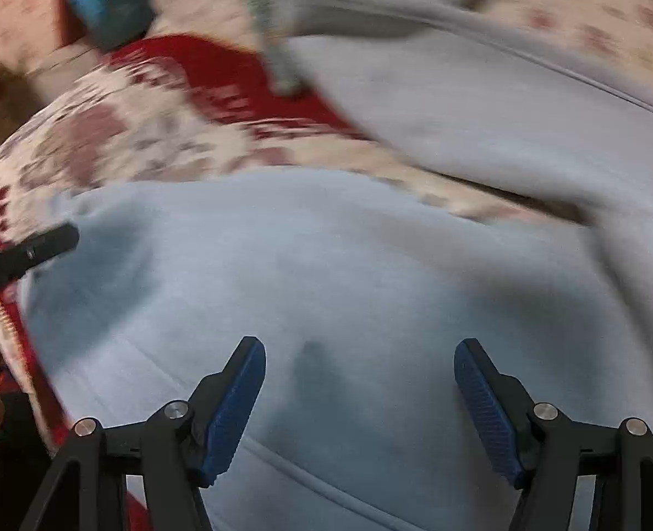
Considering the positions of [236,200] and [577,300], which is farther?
[236,200]

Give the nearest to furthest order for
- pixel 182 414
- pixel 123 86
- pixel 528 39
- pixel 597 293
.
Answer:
pixel 182 414
pixel 597 293
pixel 528 39
pixel 123 86

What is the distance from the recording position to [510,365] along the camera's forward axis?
0.387 ft

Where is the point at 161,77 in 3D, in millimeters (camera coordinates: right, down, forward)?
(-254, -274, 405)

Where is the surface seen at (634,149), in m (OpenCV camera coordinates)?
(0.214, -0.080, 0.152)

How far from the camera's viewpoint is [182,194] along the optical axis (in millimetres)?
260

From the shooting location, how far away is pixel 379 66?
28.3 centimetres

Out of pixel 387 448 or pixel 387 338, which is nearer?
pixel 387 448

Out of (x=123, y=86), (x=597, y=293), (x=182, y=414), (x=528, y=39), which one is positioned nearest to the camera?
(x=182, y=414)

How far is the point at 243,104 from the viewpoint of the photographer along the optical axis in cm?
41.3

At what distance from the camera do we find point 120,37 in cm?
67.3

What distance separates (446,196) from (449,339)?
12.5cm

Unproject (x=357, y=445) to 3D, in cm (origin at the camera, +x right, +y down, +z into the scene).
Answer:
(1.2, 7.6, 12.9)

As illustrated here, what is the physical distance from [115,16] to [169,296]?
92.2 cm

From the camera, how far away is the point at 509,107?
23.9cm

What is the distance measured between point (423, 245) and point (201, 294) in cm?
13.0

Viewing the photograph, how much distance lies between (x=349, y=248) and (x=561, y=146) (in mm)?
175

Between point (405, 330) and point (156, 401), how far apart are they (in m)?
0.137

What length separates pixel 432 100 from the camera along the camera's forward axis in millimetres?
265

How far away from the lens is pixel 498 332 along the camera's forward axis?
5.15 inches

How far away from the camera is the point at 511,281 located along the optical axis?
14.5cm

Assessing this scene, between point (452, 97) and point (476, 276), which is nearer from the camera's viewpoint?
point (476, 276)

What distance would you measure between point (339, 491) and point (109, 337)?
0.174 meters
